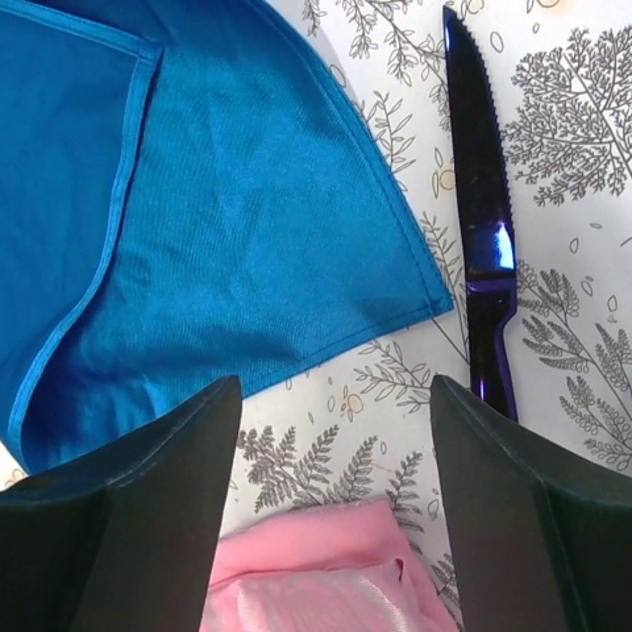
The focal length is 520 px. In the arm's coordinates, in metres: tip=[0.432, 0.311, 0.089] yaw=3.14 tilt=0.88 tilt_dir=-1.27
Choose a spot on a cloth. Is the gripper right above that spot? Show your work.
Cloth: at (325, 569)
Going straight down, the gripper lands at: (394, 359)
Gap right in the image ≈ -0.024 m
Gap up in the image ≈ -0.085 m
Image right, in the arm's axes = (cos(yaw), sin(yaw)) = (cos(3.14), sin(3.14)) = (-1.000, 0.002)
Image up, in the arm's axes = (-sin(yaw), cos(yaw)) = (-0.002, -1.000)
Move = gap right × image right + gap up × image up = -0.024 × (-1.000, 0.002) + (-0.085) × (-0.002, -1.000) = (0.024, 0.085) m
Target = tip + move = (0.432, 0.311) + (0.024, 0.085) = (0.456, 0.396) m
Length of the move = √(0.024² + 0.085²) = 0.088 m
Lined up (within 0.02 m)? 0.088 ≥ 0.02, so no
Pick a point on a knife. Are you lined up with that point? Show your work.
Knife: at (486, 220)
Going straight down, the gripper lands at: (394, 359)
Gap right in the image ≈ 0.037 m
Gap up in the image ≈ 0.055 m
Image right, in the arm's axes = (cos(yaw), sin(yaw)) = (cos(3.14), sin(3.14)) = (-1.000, 0.002)
Image up, in the arm's axes = (-sin(yaw), cos(yaw)) = (-0.002, -1.000)
Move = gap right × image right + gap up × image up = 0.037 × (-1.000, 0.002) + 0.055 × (-0.002, -1.000) = (-0.037, -0.055) m
Target = tip + move = (0.432, 0.311) + (-0.037, -0.055) = (0.395, 0.256) m
Length of the move = √((-0.037)² + (-0.055)²) = 0.066 m
Lined up (within 0.02 m)? 0.066 ≥ 0.02, so no
